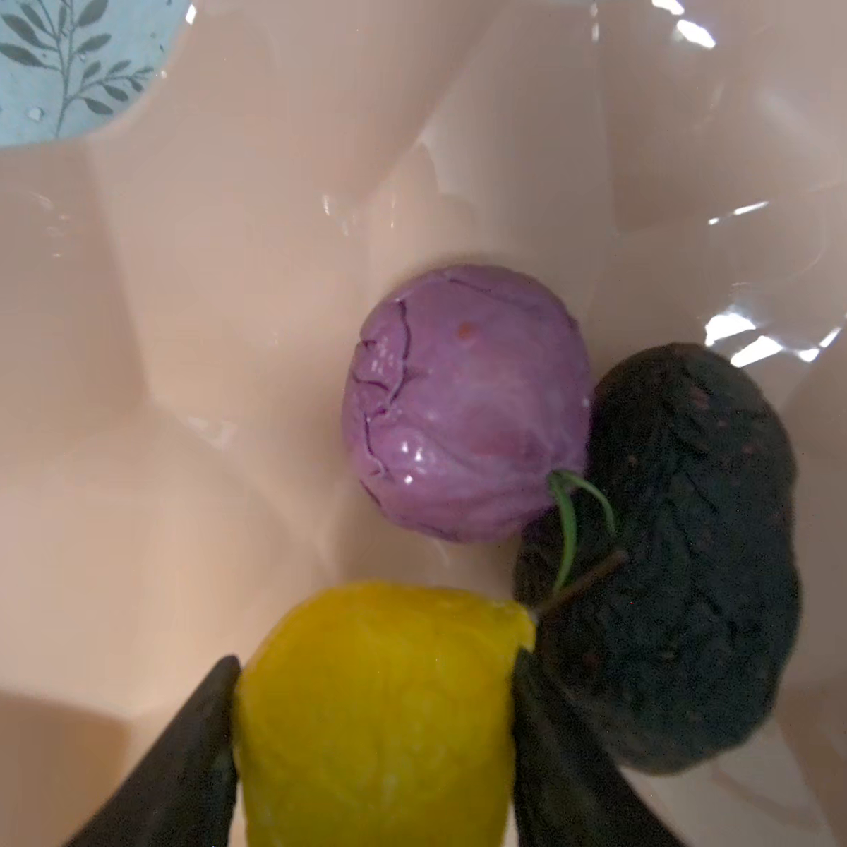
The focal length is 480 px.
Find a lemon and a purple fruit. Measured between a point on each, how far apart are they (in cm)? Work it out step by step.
Lemon: at (371, 701), depth ≈ 7.2 cm
Purple fruit: at (466, 410), depth ≈ 8.6 cm
Gap in the image plane ≈ 4.5 cm
Depth gap = 8.6 - 7.2 = 1.4 cm
Total distance = √(gap in the image plane² + depth gap²) = √(4.5² + 1.4²) = 4.7 cm
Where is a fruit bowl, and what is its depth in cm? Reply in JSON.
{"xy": [51, 333], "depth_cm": 9.0}
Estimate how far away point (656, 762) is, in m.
0.10
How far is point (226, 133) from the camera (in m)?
0.09
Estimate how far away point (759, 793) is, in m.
0.12
